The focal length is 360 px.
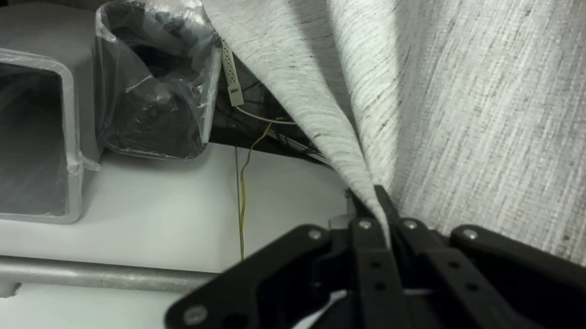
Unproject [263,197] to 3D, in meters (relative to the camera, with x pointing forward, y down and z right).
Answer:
(1.208, 0.111, -0.099)

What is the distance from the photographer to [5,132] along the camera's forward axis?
3.475 ft

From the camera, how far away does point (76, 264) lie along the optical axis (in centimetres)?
71.0

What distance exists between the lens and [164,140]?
1.084 meters

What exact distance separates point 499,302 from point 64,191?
105.3 cm

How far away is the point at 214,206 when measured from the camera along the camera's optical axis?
3.643 ft

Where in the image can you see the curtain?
(498, 107)

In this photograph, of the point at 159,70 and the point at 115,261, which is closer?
the point at 115,261

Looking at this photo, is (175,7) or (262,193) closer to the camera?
(175,7)

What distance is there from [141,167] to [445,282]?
1220 millimetres

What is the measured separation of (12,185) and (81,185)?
19.5 cm

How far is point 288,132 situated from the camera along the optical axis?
1506 millimetres

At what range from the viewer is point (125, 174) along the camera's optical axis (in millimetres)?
1137

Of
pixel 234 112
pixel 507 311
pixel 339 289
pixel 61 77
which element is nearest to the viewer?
pixel 507 311

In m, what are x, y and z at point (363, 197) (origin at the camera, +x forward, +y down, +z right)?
(0.146, 0.013, 0.029)

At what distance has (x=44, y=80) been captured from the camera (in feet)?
3.817

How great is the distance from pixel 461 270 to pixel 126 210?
3.409ft

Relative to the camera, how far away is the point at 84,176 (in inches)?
37.38
